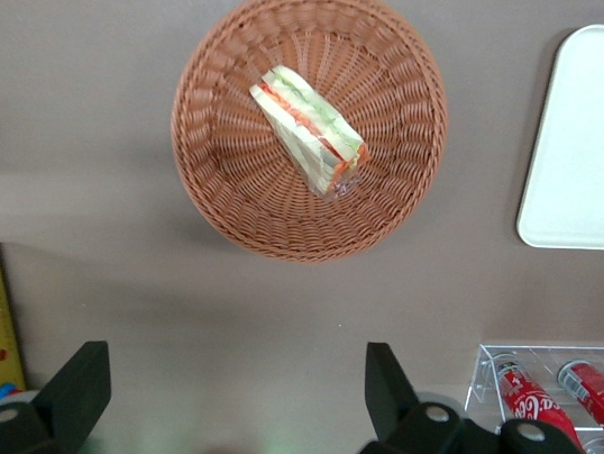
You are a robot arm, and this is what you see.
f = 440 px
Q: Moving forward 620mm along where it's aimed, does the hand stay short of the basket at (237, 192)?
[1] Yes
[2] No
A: [2] No
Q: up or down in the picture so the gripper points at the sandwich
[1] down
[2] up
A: [2] up
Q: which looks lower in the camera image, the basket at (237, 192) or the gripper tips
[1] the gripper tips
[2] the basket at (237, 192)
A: [1] the gripper tips
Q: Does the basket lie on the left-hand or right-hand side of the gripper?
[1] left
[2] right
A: [1] left
